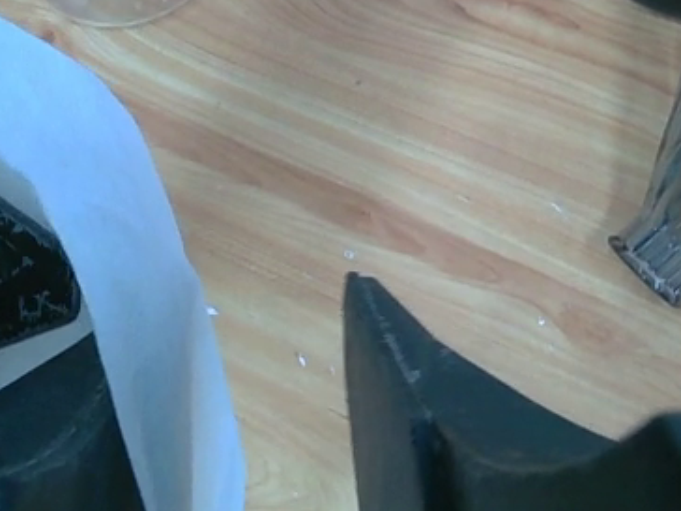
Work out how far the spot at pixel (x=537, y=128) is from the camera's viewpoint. Approximately 29.5 cm
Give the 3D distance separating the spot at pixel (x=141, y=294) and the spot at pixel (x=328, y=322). Approximately 16.6 cm
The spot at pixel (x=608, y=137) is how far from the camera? Approximately 29.5 cm
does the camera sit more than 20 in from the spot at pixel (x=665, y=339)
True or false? False
